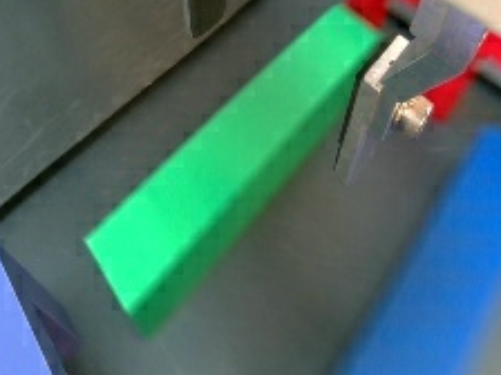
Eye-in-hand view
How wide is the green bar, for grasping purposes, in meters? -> 0.051
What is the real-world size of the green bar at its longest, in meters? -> 0.195
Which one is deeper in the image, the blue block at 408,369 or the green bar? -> green bar
